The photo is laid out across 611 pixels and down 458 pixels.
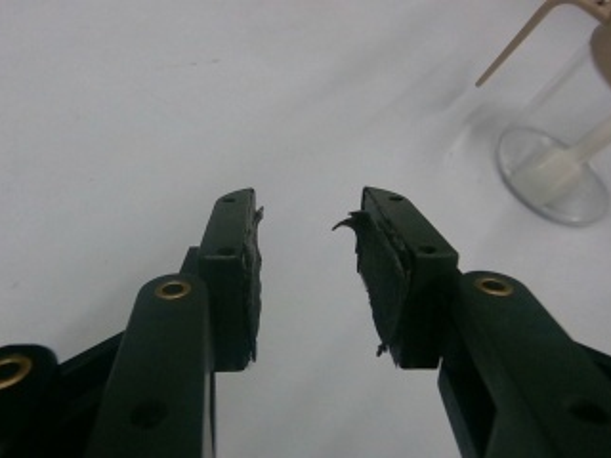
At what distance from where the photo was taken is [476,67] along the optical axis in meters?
0.311

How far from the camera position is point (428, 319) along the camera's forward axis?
0.275ft

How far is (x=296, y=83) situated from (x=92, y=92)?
119 millimetres

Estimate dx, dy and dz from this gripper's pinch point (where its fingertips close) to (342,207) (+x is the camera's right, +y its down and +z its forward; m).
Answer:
(0.016, -0.014, 0.110)

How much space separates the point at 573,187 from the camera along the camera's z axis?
24.1 centimetres

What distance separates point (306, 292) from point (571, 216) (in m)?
0.171

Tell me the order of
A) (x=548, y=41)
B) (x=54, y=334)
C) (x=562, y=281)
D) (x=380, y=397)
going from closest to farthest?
(x=54, y=334)
(x=380, y=397)
(x=562, y=281)
(x=548, y=41)

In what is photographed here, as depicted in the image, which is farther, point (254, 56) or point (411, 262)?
point (254, 56)

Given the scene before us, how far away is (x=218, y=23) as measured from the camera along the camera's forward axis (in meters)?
0.270

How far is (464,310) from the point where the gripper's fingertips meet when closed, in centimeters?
4.8

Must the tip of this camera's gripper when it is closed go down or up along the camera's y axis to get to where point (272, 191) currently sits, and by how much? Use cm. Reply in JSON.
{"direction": "up", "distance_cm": 2.1}

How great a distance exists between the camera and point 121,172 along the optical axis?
0.201 meters

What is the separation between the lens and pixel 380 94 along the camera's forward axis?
272mm

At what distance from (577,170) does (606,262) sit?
0.058m

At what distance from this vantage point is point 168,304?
7.0 cm

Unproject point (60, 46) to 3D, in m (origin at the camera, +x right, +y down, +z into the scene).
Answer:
(-0.142, -0.106, 0.230)

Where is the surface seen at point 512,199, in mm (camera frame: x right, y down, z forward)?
(123, -18, 255)

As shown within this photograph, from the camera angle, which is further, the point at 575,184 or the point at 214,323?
the point at 575,184

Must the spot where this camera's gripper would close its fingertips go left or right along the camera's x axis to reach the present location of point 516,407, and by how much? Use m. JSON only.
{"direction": "right", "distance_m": 0.024}

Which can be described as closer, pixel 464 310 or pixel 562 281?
pixel 464 310

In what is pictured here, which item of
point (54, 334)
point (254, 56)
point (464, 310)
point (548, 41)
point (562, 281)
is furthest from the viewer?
point (548, 41)

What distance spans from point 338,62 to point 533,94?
147mm

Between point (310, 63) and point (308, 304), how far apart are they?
163mm

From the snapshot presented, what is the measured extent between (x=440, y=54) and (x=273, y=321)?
238 millimetres

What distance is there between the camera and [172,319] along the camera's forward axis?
6.7 centimetres

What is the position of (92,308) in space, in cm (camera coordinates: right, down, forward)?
(-8.9, 3.3, 16.6)

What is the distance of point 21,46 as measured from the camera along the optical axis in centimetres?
22.4
